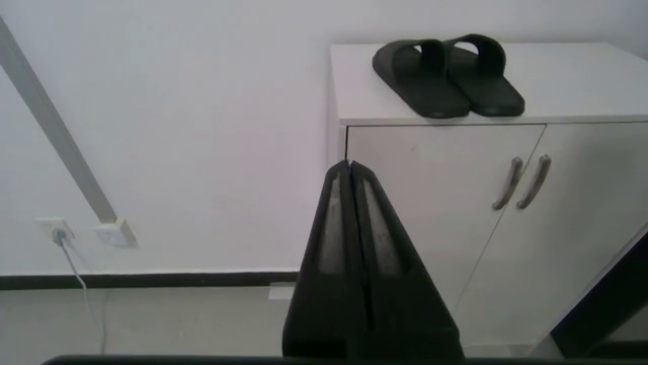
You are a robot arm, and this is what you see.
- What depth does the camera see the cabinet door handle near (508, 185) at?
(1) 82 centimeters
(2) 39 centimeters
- 2
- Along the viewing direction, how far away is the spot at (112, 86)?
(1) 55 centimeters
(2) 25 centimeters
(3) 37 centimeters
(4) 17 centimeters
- 1
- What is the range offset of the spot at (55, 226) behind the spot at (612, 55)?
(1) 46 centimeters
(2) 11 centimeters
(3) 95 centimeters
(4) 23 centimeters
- 4
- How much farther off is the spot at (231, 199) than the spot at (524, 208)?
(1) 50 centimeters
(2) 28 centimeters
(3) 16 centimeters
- 2
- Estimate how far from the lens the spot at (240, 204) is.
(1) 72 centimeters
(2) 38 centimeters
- 1
